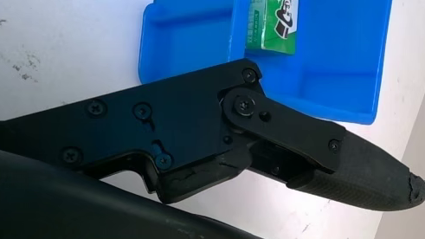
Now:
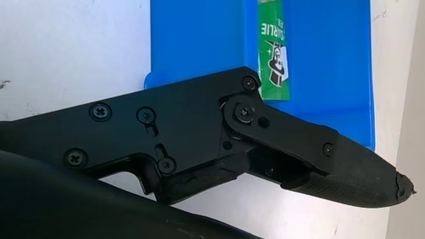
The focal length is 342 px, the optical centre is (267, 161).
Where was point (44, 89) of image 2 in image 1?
[40, 32]
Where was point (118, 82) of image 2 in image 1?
[116, 32]
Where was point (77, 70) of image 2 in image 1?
[75, 16]
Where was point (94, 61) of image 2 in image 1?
[93, 8]
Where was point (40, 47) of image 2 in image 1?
out of view
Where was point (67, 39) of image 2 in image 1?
out of view
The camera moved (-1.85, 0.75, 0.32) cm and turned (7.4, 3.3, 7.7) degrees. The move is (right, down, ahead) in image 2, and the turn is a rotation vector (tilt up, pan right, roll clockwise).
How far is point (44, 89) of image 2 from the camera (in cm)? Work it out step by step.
In image 1: (40, 32)
Lens distortion: small
With the camera's turn undone = (40, 32) rotated by (-7.4, -3.3, -7.7) degrees = (6, 109)
Parallax in x = 6 − 44 = -38 px
Pixels from centre = 6 − 267 = -261 px
Depth = (focal length × move right − pixels from centre × move ahead) / parallax = (342 × (-1.85) − (-261) × 0.32) / (-38) = (-632.7 − (-83.52)) / (-38) = -549.18 / (-38) = 14.5 cm
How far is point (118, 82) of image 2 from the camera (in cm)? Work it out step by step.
In image 1: (116, 32)
Lens distortion: small
With the camera's turn undone = (116, 32) rotated by (-7.4, -3.3, -7.7) degrees = (85, 100)
Parallax in x = 85 − 118 = -33 px
Pixels from centre = 85 − 267 = -182 px
Depth = (focal length × move right − pixels from centre × move ahead) / parallax = (342 × (-1.85) − (-182) × 0.32) / (-33) = (-632.7 − (-58.24)) / (-33) = -574.46 / (-33) = 17.4 cm
